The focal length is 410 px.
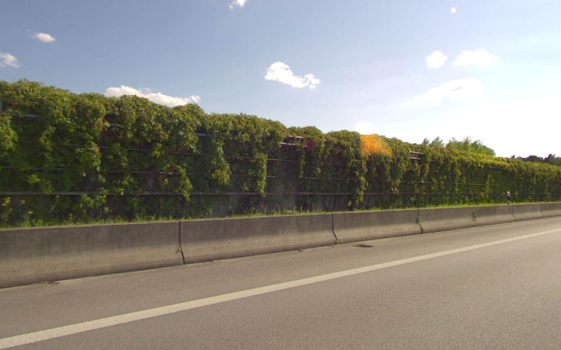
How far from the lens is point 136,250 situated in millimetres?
7644

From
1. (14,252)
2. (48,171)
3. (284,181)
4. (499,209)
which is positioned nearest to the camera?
(14,252)

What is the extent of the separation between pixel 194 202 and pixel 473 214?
13160 mm

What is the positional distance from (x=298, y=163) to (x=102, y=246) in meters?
7.36

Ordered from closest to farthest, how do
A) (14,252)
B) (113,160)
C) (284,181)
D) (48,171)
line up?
(14,252) < (48,171) < (113,160) < (284,181)

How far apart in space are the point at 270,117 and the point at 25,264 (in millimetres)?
8069

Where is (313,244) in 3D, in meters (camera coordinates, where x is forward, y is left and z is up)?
(10.92, -0.88, -1.80)

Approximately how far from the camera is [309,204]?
13.9 meters

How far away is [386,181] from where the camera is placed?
1696 cm

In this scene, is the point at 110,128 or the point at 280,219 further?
the point at 280,219

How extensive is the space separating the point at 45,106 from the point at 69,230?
279cm

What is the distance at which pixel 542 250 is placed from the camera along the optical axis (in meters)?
10.7

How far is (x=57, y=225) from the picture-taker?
698 centimetres

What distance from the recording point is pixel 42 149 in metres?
8.26

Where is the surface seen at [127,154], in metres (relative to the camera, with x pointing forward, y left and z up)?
(9.40, 3.58, 0.46)

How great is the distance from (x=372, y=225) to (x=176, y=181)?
6.37 m

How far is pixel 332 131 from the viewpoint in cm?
1490

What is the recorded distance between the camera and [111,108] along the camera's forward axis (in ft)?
29.9

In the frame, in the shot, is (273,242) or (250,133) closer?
(273,242)

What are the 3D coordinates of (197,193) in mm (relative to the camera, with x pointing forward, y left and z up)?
(10636, 2199, -454)

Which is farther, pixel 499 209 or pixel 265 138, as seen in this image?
pixel 499 209

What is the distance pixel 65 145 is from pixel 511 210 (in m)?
21.3

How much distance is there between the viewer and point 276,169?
12.7 m
